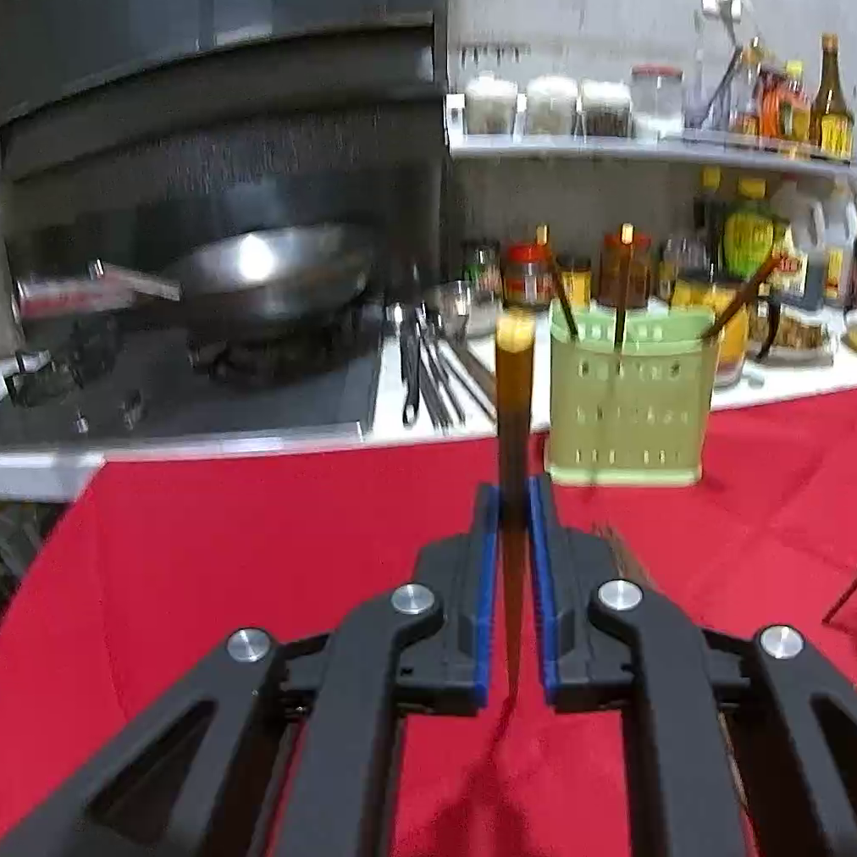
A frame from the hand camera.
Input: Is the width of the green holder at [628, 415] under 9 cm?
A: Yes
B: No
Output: B: No
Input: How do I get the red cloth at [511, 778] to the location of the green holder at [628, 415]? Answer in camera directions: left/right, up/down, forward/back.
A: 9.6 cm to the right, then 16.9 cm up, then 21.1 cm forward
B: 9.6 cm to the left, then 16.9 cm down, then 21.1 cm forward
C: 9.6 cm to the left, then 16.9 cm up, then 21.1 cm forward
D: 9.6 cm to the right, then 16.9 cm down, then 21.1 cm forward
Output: A: 9.6 cm to the right, then 16.9 cm up, then 21.1 cm forward
